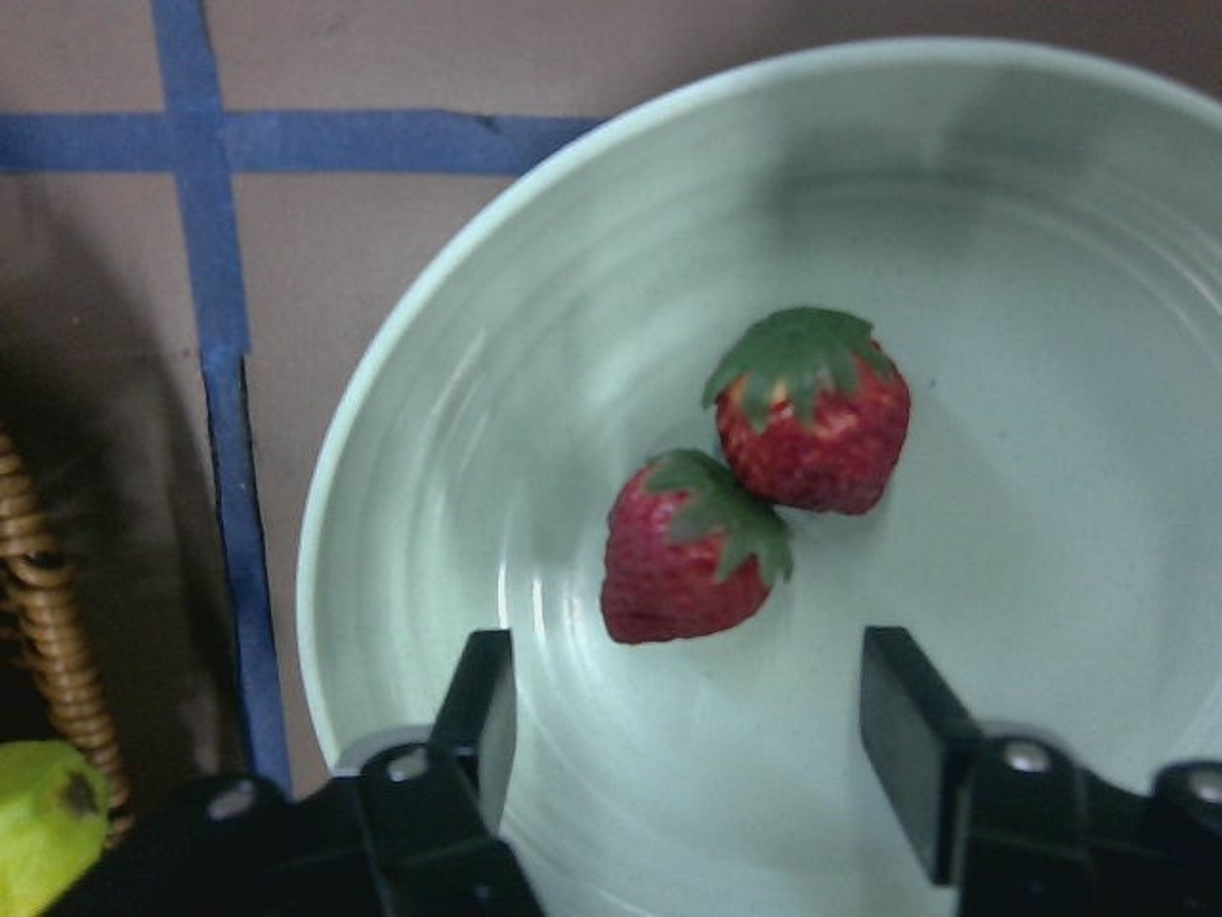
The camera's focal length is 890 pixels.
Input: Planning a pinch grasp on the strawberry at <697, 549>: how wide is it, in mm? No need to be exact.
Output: 31 millimetres.
